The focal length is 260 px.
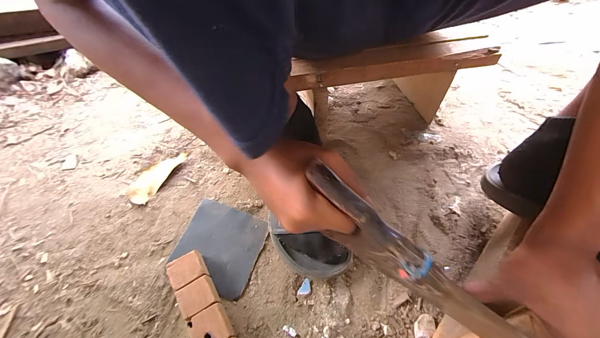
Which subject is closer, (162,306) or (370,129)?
(162,306)

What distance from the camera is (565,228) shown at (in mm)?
225

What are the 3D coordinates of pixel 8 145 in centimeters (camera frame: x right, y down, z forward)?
(-52.6, -4.3, 46.7)

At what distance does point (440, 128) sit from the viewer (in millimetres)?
483

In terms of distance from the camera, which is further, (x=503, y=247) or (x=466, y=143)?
(x=466, y=143)

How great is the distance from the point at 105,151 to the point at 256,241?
31.9 centimetres

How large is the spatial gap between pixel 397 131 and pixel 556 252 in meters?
0.29

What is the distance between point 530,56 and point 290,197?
947 mm

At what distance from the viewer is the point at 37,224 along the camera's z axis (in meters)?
0.38

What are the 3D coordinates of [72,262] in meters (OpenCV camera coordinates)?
(-0.309, 0.127, 0.352)

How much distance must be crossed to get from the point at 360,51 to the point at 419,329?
1.162 feet

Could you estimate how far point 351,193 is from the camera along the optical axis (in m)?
0.21

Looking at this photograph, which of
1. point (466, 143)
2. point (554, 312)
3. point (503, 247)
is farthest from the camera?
point (466, 143)

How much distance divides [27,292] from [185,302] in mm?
216

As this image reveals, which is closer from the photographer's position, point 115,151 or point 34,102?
point 115,151

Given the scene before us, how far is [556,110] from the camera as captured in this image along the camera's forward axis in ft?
1.74

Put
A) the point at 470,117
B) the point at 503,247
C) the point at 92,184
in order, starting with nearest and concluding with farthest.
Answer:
the point at 503,247
the point at 92,184
the point at 470,117

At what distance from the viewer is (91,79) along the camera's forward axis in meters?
0.56

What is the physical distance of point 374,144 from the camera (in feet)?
1.49

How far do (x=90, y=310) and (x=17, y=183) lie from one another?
26.7 centimetres

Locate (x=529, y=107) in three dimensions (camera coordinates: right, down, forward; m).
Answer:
(0.475, -0.128, 0.535)

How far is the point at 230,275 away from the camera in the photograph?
0.34 metres

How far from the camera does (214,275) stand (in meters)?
0.34
